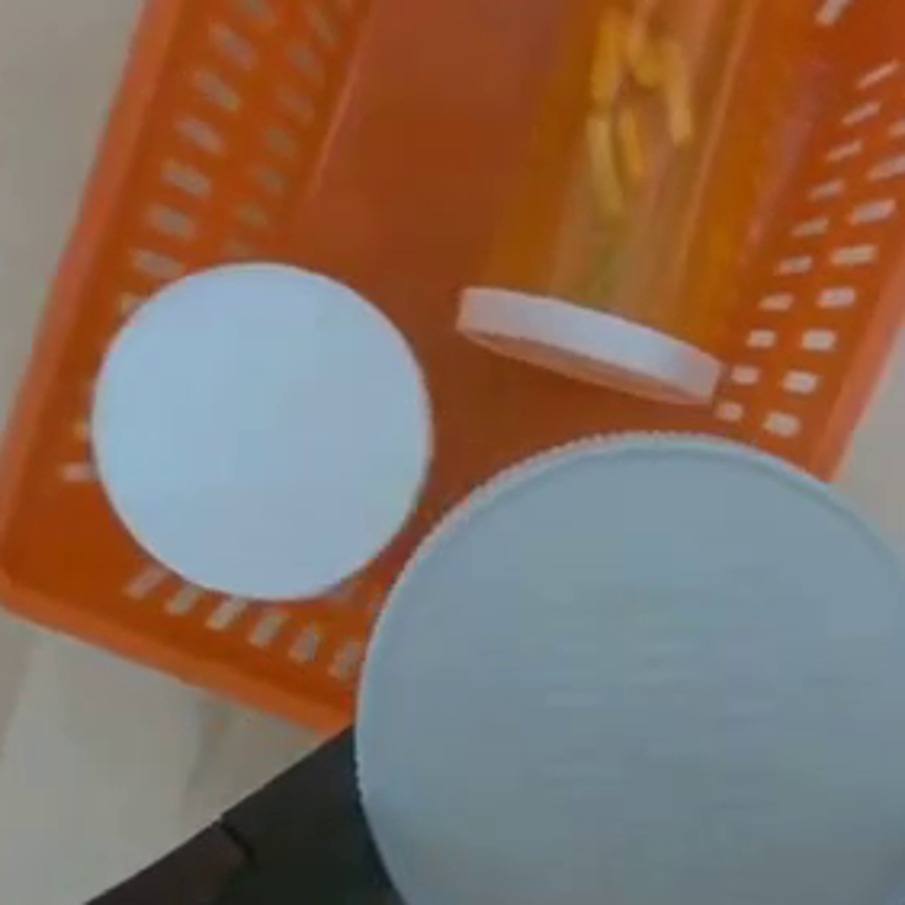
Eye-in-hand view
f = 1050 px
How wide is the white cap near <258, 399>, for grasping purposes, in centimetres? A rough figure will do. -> 4 centimetres.
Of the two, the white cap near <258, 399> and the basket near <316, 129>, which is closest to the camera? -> The white cap.
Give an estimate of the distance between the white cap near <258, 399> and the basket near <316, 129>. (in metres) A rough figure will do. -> 0.08 metres.
